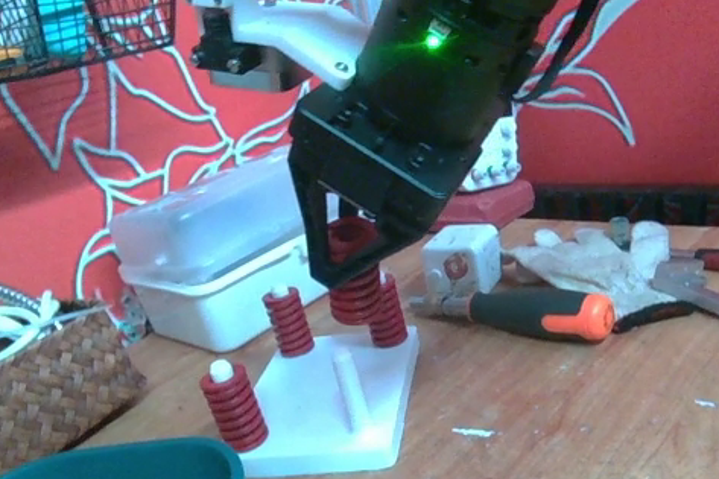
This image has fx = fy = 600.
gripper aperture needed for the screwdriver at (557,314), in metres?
0.034
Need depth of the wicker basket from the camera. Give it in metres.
0.418
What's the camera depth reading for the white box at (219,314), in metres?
0.533
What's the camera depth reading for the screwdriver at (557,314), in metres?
0.438
